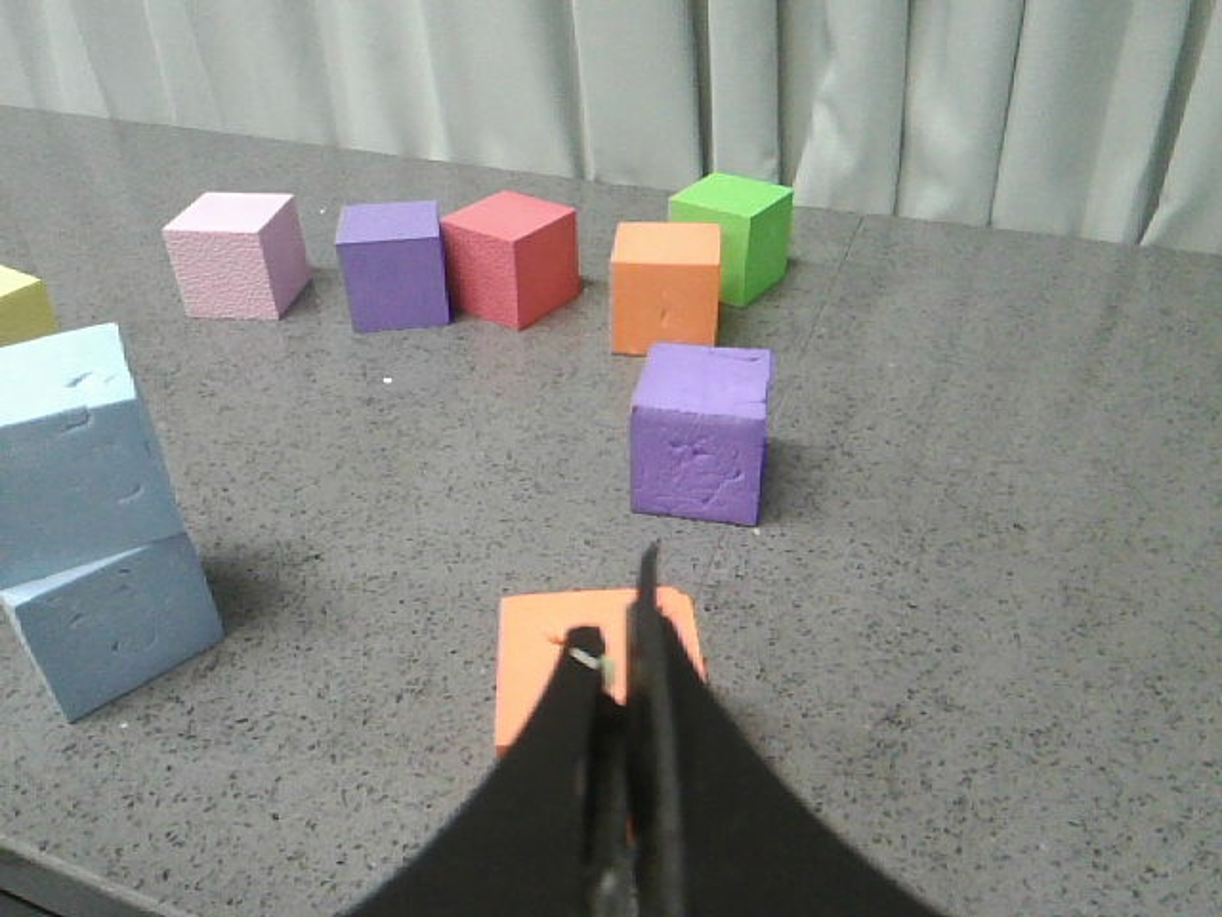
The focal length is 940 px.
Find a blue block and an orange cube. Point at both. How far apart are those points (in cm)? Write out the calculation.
Blue block: at (104, 625), depth ~ 33.9 cm
Orange cube: at (663, 262), depth ~ 52.4 cm
Gap across the image ~ 26.8 cm
Depth gap = 52.4 - 33.9 = 18.5 cm
Total distance = sqrt(gap across the image**2 + depth gap**2) = sqrt(26.8**2 + 18.5**2) = 32.6 cm
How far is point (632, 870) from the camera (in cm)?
10.1
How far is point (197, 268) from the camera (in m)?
0.586
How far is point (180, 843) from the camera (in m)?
0.307
